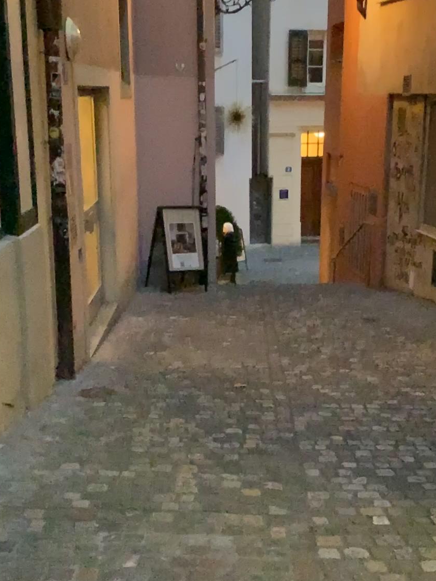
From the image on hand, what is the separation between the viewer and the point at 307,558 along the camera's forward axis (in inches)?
118

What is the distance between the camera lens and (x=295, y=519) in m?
3.36

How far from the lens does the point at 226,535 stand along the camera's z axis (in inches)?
126

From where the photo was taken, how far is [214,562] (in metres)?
2.96

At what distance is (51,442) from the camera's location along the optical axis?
4.26 m

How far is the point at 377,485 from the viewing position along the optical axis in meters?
3.74

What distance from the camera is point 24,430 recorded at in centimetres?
444
